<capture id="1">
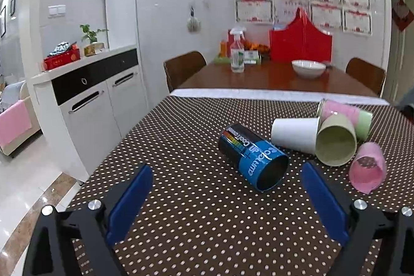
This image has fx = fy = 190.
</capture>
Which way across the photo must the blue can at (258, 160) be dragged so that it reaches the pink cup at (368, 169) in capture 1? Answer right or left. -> Right.
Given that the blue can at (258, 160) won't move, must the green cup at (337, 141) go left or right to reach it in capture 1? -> Left.
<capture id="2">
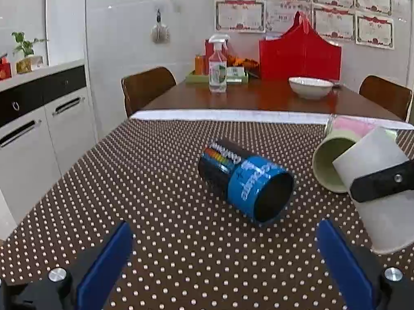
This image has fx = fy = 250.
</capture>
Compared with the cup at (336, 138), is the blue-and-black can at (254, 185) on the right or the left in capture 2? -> Left.
